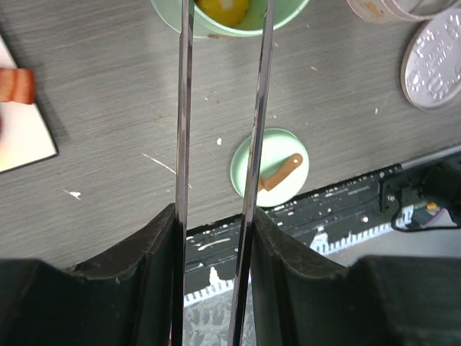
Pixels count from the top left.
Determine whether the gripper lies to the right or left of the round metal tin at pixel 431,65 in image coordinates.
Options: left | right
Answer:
left
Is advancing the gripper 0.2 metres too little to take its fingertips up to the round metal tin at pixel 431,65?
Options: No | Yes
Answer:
Yes
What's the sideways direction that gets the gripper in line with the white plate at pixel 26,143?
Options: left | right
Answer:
left
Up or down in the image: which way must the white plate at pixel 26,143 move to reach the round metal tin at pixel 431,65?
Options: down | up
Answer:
up
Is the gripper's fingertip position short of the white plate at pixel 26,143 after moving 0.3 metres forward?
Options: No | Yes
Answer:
No
